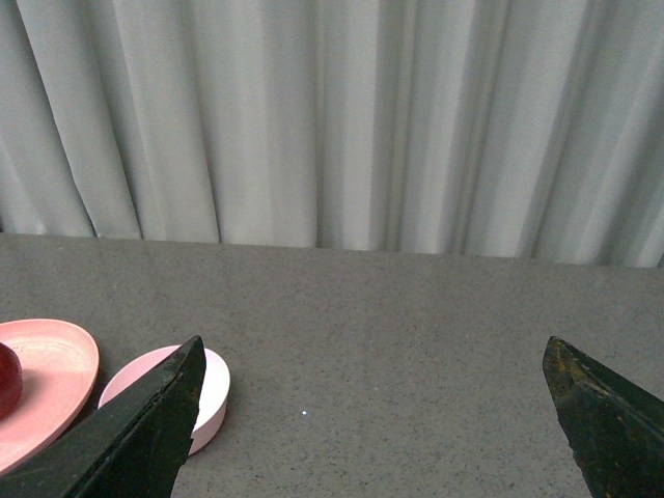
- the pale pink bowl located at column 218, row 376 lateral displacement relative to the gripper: Left 130 millimeters
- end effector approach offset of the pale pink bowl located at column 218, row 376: 237 millimeters
